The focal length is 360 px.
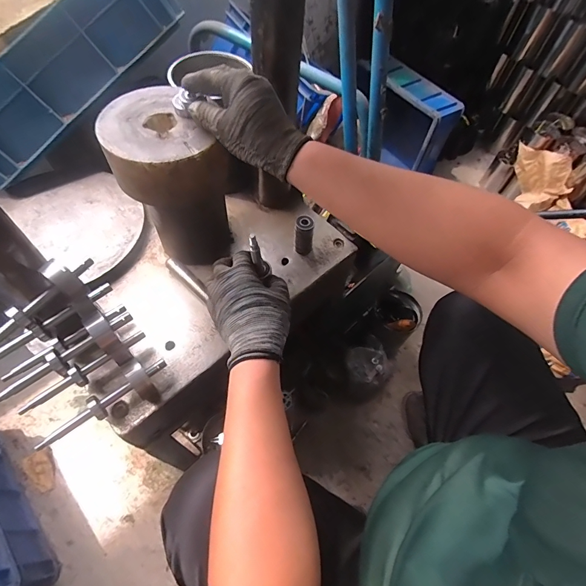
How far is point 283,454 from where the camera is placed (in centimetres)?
36.9

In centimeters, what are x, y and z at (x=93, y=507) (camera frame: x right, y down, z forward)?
(-43.2, 46.4, 77.8)

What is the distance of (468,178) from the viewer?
1.458 m

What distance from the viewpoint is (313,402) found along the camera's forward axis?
90.7cm

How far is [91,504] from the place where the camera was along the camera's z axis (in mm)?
781

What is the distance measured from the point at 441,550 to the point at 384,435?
60.5 cm

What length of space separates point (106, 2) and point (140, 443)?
26.34 inches

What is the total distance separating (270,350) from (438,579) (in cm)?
24.6

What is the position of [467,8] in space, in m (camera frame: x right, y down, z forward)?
(0.581, -0.947, 1.196)

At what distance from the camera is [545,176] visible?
1.190 m

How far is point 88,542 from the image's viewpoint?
0.746 metres

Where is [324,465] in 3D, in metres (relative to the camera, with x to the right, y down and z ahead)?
(0.074, 0.402, 0.840)

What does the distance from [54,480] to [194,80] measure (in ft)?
2.863

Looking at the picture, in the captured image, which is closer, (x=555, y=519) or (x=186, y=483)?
(x=555, y=519)

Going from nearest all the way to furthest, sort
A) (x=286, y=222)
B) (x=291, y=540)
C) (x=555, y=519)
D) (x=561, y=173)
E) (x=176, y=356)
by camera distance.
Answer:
1. (x=555, y=519)
2. (x=291, y=540)
3. (x=176, y=356)
4. (x=286, y=222)
5. (x=561, y=173)

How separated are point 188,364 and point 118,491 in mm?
507

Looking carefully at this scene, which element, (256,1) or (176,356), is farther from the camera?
(176,356)

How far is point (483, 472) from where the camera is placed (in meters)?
0.367

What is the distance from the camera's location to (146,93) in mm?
460

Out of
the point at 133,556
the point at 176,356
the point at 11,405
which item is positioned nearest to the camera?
the point at 176,356

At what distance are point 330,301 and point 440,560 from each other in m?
0.644

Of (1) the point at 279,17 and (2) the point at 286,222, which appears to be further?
(2) the point at 286,222

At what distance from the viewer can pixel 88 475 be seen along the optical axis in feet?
2.642
